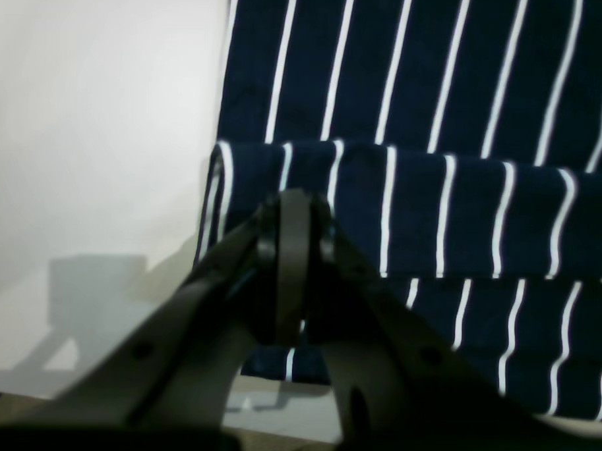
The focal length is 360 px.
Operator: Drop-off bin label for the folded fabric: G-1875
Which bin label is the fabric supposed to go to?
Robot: Bin label G-1875
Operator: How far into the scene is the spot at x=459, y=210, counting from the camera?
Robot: 185 mm
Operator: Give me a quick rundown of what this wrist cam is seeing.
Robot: A dark navy cloth with white stripes lies folded on a pale, smooth surface. The black gripper reaches in from the bottom of the frame, over the cloth, and a shadow falls on the surface at the left.
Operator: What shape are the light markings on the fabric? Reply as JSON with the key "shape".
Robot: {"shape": "long thin stripes"}
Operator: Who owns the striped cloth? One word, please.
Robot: Unknown
